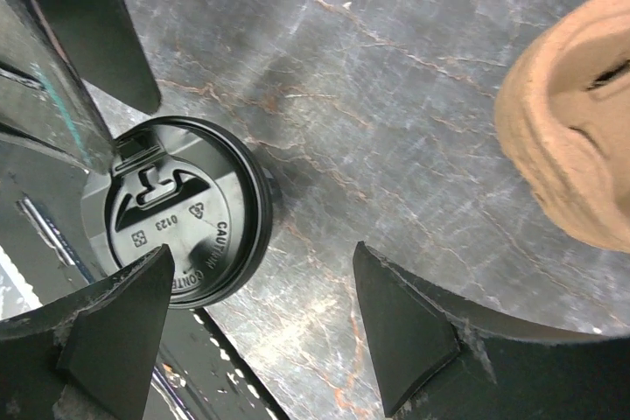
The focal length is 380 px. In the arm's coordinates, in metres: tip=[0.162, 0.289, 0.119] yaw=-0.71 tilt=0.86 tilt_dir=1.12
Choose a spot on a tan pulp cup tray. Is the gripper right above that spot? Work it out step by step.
Tan pulp cup tray: at (569, 96)
Spot straight below the gripper: (311, 226)
Offset right in the picture ≈ 0.129 m
Offset up in the picture ≈ 0.070 m
Picture right, in the arm's axes = (cos(yaw), sin(yaw)) = (cos(-0.71), sin(-0.71)) = (0.758, -0.652)
Picture up, in the arm's axes = (-sin(yaw), cos(yaw)) = (0.652, 0.758)
Move = offset right × picture right + offset up × picture up = 0.129 × (0.758, -0.652) + 0.070 × (0.652, 0.758) = (0.143, -0.031) m
Target = tip + move = (0.162, 0.289) + (0.143, -0.031) = (0.305, 0.258) m
Length of the move = √(0.143² + (-0.031)²) = 0.146 m
Lined up (within 0.02 m)? 0.146 ≥ 0.02, so no
